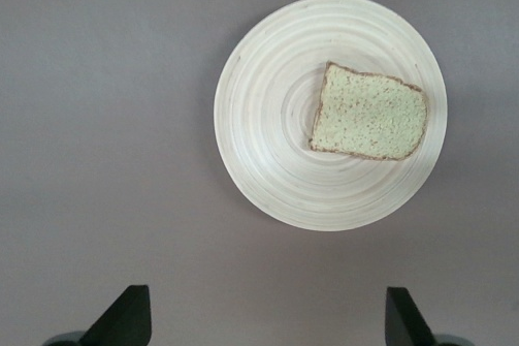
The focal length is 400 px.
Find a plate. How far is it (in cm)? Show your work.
Pixel: (270, 82)
Edges: (214, 113), (446, 113)
Size in pixels = 446 − 214 = 232 px
Real size ≈ 30.5 cm
Distance = focal length × real size / size in pixels = 400 × 30.5 / 232 = 52.6 cm
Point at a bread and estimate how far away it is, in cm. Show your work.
Pixel: (370, 116)
Edges: (319, 105), (425, 129)
Size in pixels = √((425 − 319)² + (129 − 105)²) = 109 px
Real size ≈ 14.2 cm
Distance = focal length × real size / size in pixels = 400 × 14.2 / 109 = 52.1 cm
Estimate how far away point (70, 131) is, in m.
0.527
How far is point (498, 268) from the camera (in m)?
0.619
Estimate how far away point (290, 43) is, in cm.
51.0
